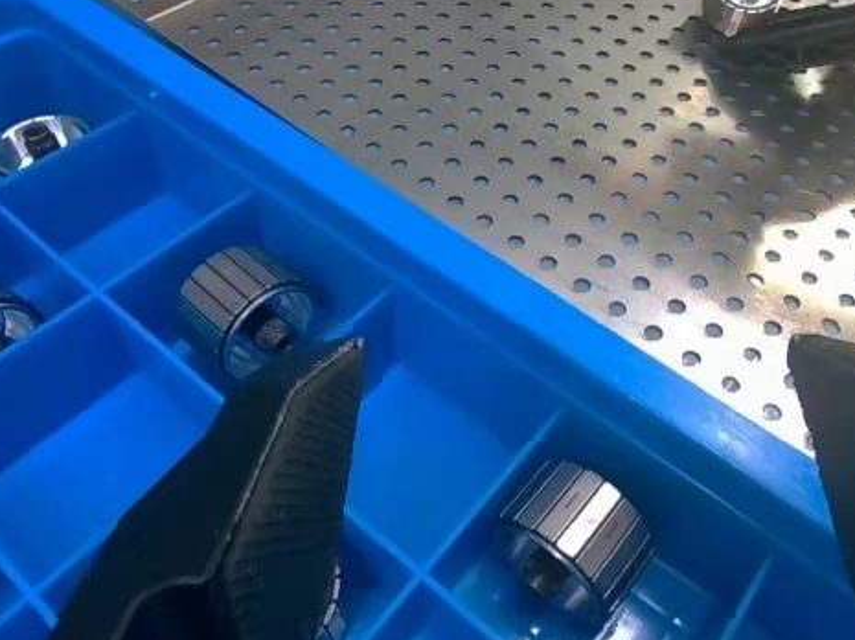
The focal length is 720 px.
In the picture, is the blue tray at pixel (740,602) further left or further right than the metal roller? Right.
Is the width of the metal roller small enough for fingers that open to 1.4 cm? No.
